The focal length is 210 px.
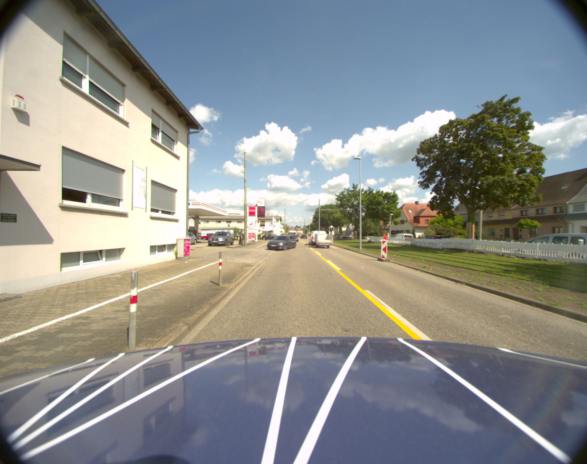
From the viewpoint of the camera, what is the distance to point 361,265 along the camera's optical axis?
10321mm

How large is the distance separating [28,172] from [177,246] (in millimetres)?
7022

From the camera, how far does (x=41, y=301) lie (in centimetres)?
459

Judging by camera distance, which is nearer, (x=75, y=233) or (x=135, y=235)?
(x=75, y=233)

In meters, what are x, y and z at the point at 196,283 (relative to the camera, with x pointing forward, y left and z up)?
(6.51, 3.09, -1.56)

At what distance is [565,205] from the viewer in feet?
83.1

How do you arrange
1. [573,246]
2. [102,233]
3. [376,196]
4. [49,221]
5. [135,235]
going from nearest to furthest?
[49,221] → [102,233] → [135,235] → [573,246] → [376,196]

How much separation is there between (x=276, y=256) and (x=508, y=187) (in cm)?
1727

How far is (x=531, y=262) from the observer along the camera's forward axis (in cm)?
1191

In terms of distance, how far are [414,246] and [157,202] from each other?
25.3 meters

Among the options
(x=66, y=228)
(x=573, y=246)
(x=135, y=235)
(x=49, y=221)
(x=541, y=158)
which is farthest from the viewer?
(x=541, y=158)

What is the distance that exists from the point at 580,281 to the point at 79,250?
16117 mm

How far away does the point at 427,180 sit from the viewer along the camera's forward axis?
2256 cm

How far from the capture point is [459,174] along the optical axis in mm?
18831

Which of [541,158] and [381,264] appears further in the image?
[541,158]

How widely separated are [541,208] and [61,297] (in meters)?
45.7

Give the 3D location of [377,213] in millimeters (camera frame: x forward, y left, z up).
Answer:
(35183, -14111, 3505)

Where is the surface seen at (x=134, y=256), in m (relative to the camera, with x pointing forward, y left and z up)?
(7.71, 6.00, -0.81)

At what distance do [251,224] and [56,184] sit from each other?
99.8 ft

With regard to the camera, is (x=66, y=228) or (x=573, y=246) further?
(x=573, y=246)

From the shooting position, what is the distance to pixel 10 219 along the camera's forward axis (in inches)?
171

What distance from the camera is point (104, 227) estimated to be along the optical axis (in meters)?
6.49

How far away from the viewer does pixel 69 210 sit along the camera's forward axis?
18.2 ft
